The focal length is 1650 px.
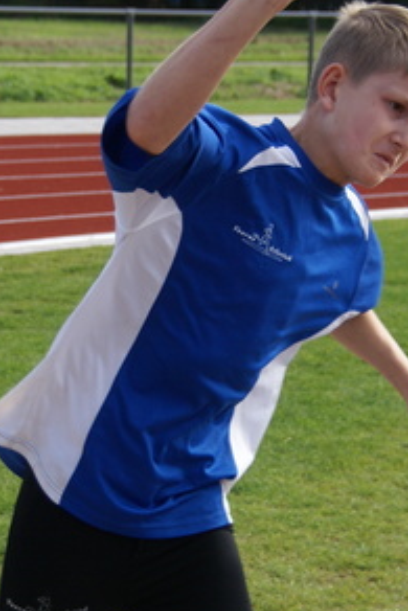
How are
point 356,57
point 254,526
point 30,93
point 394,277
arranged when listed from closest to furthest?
point 356,57, point 254,526, point 394,277, point 30,93

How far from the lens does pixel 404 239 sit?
44.7 ft

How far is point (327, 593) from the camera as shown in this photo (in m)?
5.23

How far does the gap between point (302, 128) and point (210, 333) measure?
380 millimetres

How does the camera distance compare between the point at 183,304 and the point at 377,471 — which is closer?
the point at 183,304

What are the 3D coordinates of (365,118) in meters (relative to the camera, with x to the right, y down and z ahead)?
(0.26, -0.30, 2.67)

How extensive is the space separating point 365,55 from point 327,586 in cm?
294

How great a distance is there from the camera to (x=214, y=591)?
2.73m

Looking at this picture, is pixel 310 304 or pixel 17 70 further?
pixel 17 70

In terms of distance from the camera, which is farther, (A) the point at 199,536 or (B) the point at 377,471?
(B) the point at 377,471

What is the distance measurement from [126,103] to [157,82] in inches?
3.5

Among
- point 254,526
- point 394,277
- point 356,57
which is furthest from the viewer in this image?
point 394,277

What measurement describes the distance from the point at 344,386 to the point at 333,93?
575cm

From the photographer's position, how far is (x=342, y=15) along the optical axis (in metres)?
2.92

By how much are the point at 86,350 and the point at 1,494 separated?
3.64m

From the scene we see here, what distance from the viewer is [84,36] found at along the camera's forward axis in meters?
33.2

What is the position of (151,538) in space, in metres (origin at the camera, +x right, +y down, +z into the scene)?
(-0.09, 0.38, 2.71)

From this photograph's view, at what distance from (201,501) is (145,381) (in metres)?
0.22

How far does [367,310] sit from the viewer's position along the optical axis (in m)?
3.00

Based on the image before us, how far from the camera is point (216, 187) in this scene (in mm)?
2639

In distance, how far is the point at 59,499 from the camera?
271 cm

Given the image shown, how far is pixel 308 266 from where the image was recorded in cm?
275

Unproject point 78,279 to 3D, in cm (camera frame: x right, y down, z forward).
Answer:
(-86, -18, 1130)
